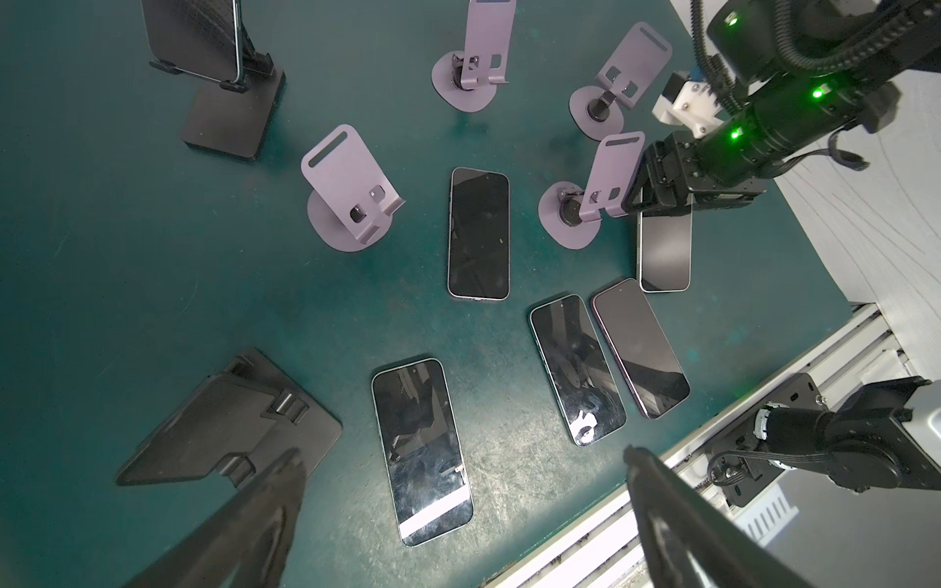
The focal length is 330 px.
Should the TCP slide left or right to align with the dark phone at (563,329)? Answer: Right
Quick one: is the black stand at (227,121) leftward of the tool tip? Return a boolean. Answer: True
